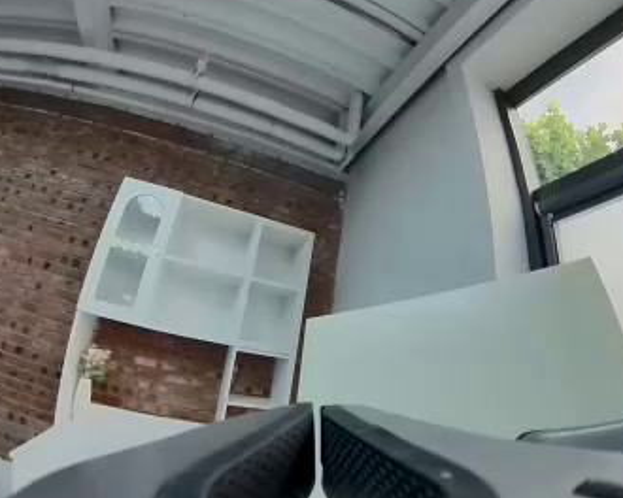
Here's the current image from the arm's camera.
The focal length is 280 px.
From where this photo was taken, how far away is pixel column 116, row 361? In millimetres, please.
1225 millimetres
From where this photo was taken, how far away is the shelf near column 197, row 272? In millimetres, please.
1367 millimetres
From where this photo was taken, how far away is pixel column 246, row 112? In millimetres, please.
1652 millimetres
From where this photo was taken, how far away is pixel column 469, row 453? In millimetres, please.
58 millimetres
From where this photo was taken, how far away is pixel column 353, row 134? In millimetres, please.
1731 millimetres
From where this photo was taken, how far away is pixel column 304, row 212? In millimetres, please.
1976 millimetres
